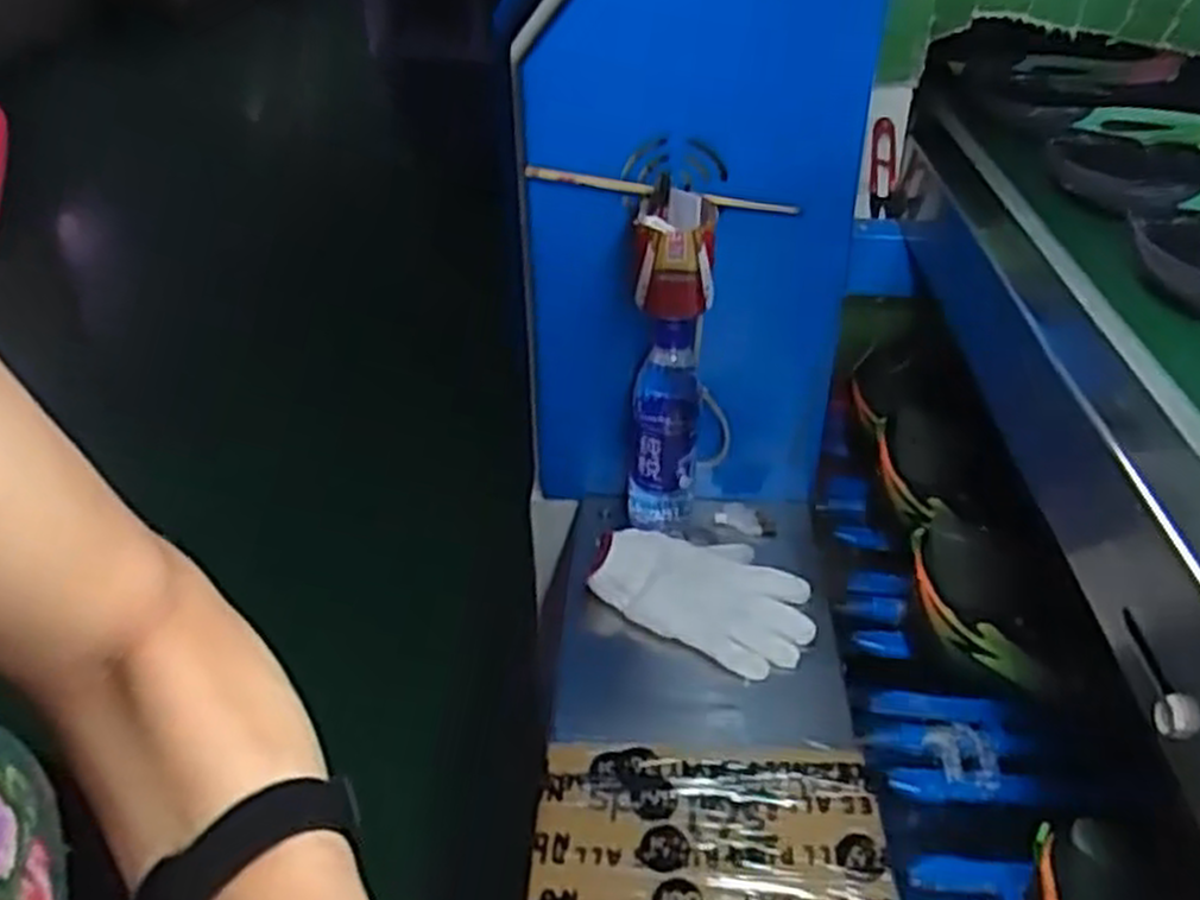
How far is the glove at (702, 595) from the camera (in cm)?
81.6
